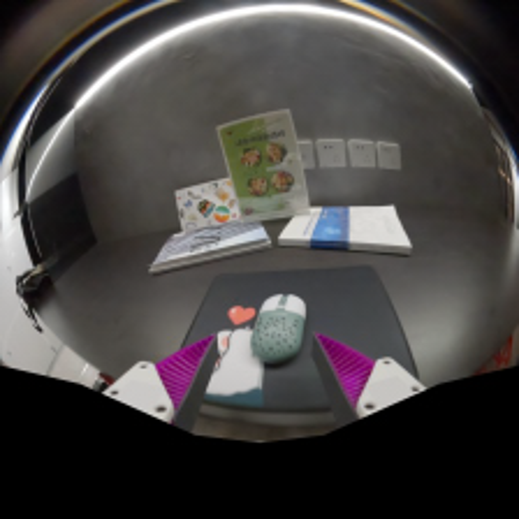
Q: Exceeds 14 cm in width: the mouse?
A) Yes
B) No
A: B) No
Q: What's the camera depth reading for the booklet at column 262, row 158?
A) 104.3 cm
B) 210.2 cm
C) 51.7 cm
A: C) 51.7 cm
